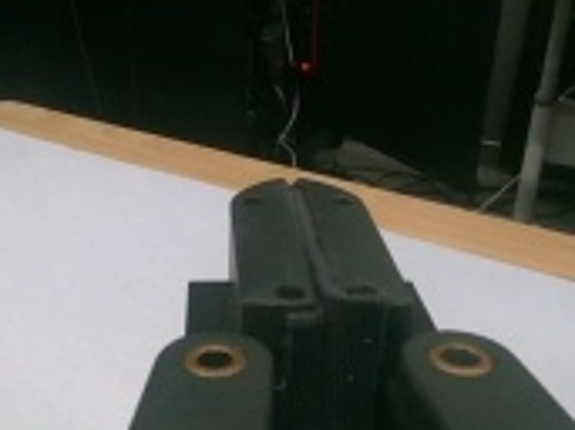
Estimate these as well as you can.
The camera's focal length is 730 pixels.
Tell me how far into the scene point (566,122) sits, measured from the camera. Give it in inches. 67.9 inches.
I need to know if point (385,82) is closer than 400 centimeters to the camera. Yes.
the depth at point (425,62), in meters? 1.973 meters.
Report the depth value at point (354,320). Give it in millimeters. 78 millimeters.
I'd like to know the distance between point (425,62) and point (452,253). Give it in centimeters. 162.1 centimeters.
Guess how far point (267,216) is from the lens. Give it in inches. 3.9 inches.
